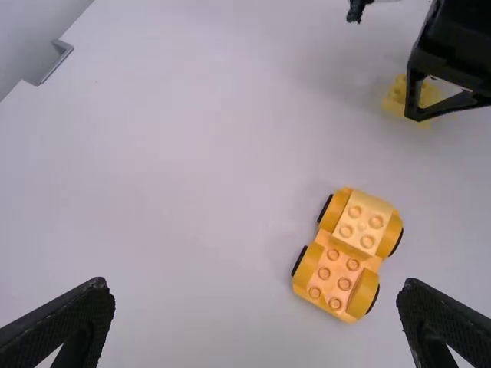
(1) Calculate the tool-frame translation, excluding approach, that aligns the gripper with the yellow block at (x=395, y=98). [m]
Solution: Right: 0.135 m, up: 0.024 m.
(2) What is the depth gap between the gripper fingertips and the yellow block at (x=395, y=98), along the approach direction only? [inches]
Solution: 8.6 in.
